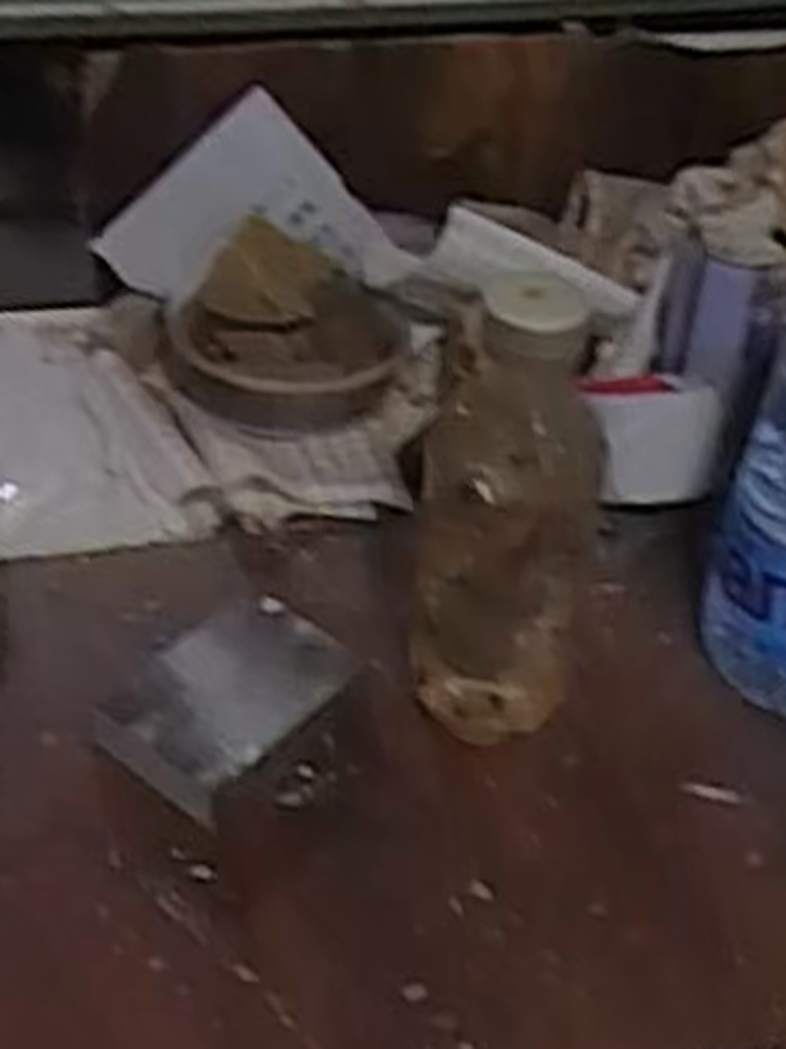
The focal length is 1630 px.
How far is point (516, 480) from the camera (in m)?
0.65
